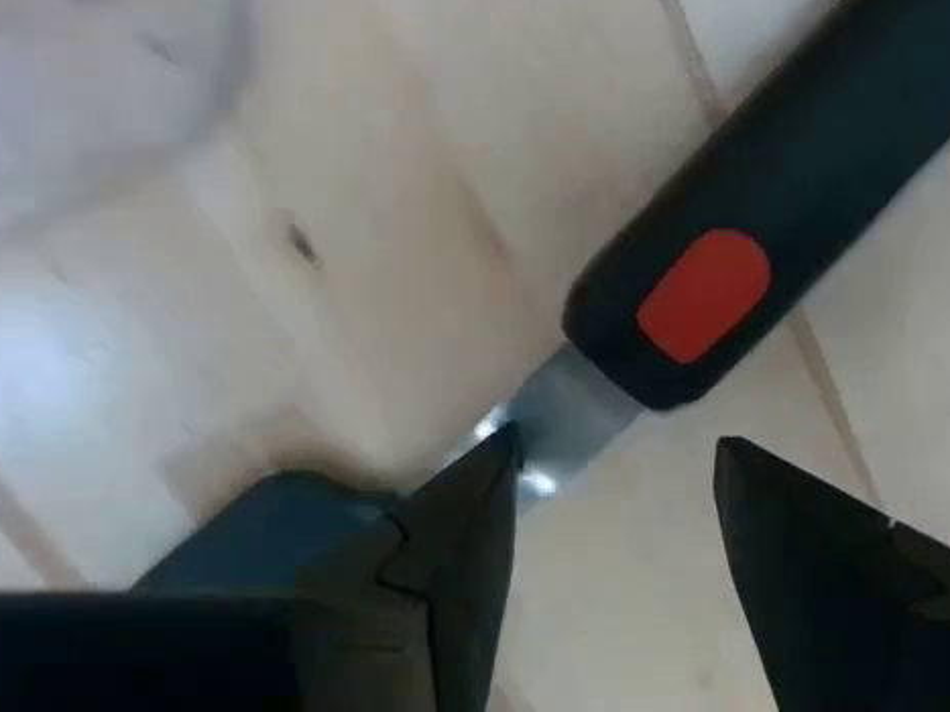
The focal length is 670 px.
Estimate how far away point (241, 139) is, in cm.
11.4
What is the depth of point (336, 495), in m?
0.14
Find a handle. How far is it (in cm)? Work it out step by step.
Location: (761, 212)
Edges: (760, 89), (882, 206)
Apparent span = √((882 - 760)² + (206 - 89)²) = 169 px
Physical span ≈ 2.4 cm
Depth = focal length · physical span / apparent span = 670 · 2.4 / 169 = 9.5 cm
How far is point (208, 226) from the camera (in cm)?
12.0
